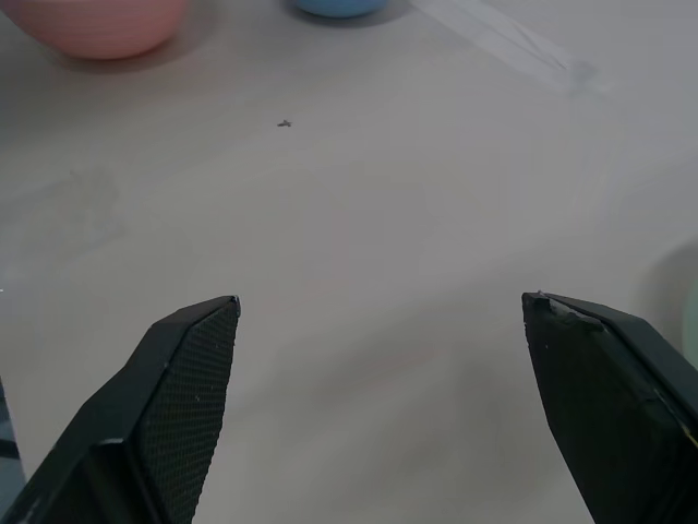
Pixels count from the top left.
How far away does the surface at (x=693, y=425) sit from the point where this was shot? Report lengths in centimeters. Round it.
6 cm

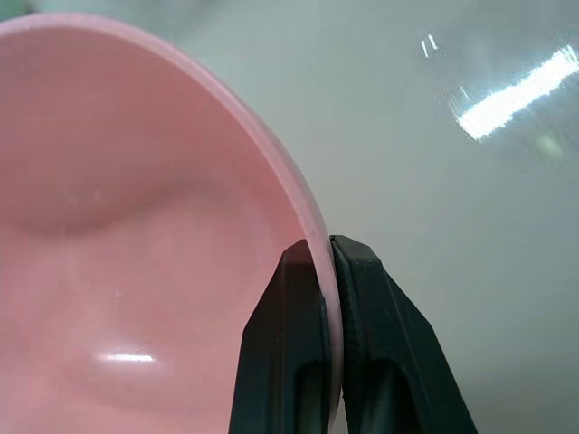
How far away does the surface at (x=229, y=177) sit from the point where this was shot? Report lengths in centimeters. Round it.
11 cm

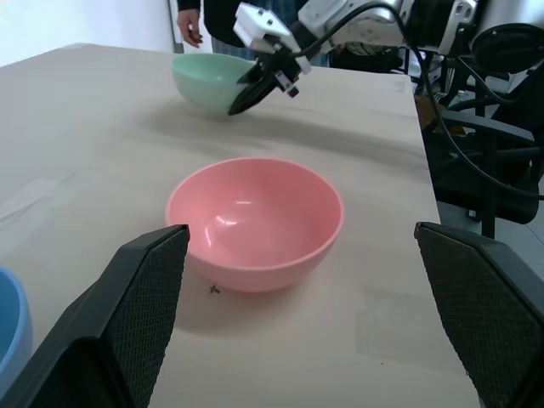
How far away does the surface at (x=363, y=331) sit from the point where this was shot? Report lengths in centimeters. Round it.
23 cm

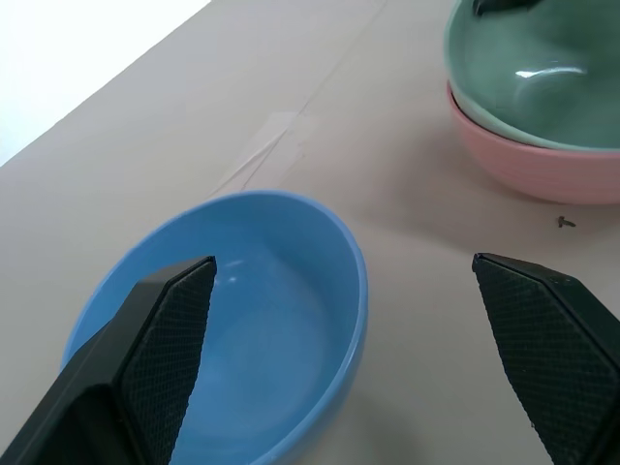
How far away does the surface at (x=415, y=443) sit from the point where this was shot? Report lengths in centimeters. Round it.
13 cm

